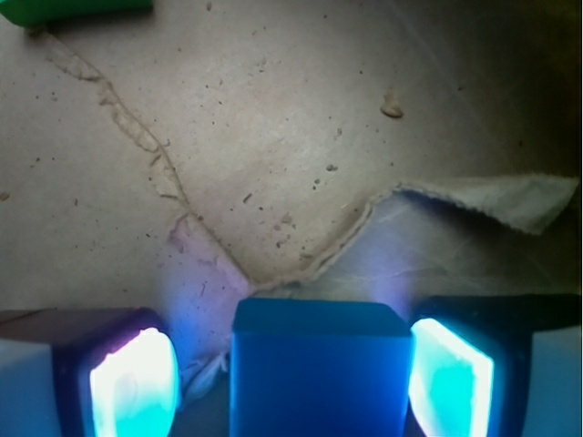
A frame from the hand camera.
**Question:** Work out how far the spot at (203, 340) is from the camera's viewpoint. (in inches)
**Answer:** 2.6 in

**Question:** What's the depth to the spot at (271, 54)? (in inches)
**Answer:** 2.6 in

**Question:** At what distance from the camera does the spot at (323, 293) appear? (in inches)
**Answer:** 2.7 in

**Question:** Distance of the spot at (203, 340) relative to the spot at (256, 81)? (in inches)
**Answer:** 2.3 in

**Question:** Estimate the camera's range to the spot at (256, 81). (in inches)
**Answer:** 2.6 in

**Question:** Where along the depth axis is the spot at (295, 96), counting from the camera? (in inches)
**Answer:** 2.6 in

